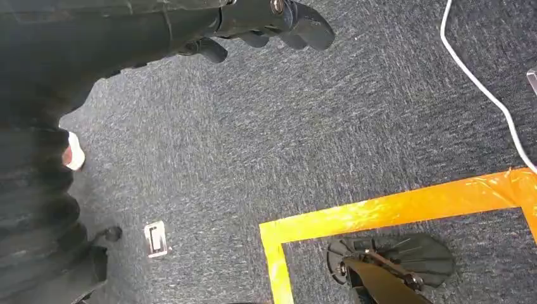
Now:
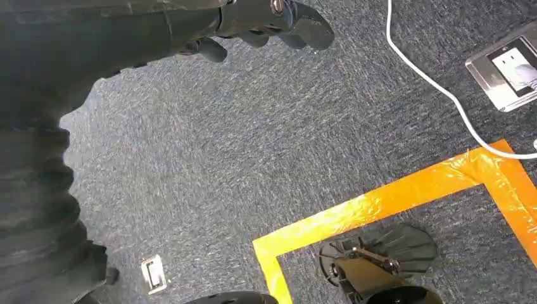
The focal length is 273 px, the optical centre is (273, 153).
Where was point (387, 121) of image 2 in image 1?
[424, 124]
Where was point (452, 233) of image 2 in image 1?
[474, 252]
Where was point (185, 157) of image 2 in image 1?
[200, 129]
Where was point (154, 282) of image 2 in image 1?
[155, 246]
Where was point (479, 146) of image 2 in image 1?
[524, 167]
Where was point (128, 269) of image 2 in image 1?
[131, 230]
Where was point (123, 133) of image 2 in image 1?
[140, 95]
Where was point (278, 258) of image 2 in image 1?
[283, 245]
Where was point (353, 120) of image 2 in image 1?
[386, 117]
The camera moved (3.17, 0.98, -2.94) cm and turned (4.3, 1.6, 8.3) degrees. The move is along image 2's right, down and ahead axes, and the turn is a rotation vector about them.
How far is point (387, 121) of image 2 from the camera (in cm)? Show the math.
In image 1: (424, 124)
Lens distortion: small
With the camera's turn undone = (424, 124) rotated by (-4.3, -1.6, -8.3) degrees = (409, 124)
Parallax in x = 409 - 387 = 22 px
Pixels from centre = 409 - 273 = 136 px
Depth = (focal length * move right - pixels from centre * move ahead) / parallax = (273 * 3.17 - 136 * (-2.94)) / 22 = (865.41 - (-399.84)) / 22 = 1265.25 / 22 = 57.5 cm
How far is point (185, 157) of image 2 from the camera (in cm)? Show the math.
In image 1: (200, 129)
Lens distortion: small
With the camera's turn undone = (200, 129) rotated by (-4.3, -1.6, -8.3) degrees = (191, 161)
Parallax in x = 191 - 185 = 6 px, too small to triangulate
Depth by eye: about 92.3 cm
